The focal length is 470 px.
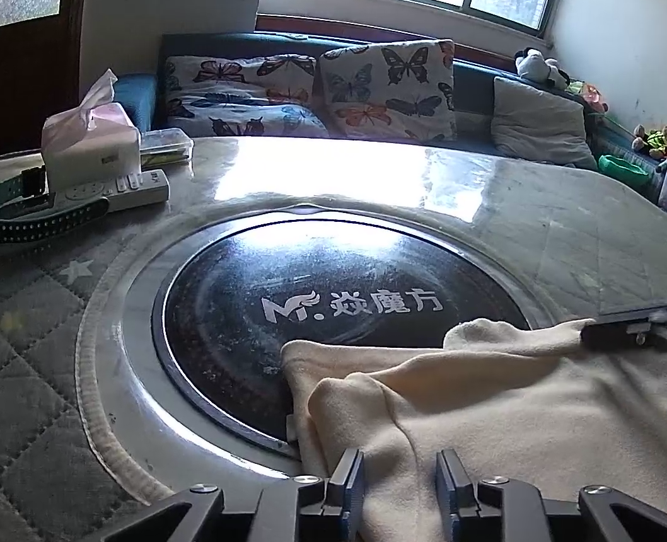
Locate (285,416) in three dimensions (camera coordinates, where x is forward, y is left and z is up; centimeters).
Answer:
(20.3, 2.2, -6.5)

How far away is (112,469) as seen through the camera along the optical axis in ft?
0.529

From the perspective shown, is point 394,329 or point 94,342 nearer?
point 94,342

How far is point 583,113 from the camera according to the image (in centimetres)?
229.8

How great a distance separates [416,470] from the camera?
154 millimetres

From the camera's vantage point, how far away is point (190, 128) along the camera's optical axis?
5.070 ft

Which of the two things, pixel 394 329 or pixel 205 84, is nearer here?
pixel 394 329

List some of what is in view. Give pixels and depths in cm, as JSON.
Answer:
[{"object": "round black hob", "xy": [335, 307], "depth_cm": 27.9}, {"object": "cream garment", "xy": [555, 408], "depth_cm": 18.5}, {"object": "tissue box", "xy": [89, 144], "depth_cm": 34.9}, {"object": "sofa", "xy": [299, 45], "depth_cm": 183.9}]

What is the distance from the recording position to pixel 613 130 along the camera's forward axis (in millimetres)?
2270

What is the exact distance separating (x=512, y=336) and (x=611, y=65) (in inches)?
118.16

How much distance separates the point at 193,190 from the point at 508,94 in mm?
2162

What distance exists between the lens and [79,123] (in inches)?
13.74

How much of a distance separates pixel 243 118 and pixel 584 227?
4.510 feet

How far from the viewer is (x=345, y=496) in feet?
0.337

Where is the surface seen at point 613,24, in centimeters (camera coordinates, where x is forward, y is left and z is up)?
(230.6, -167.1, 167.7)

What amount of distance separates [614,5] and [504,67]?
0.922 meters

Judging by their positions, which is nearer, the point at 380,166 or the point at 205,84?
the point at 380,166

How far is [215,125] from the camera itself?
5.117ft
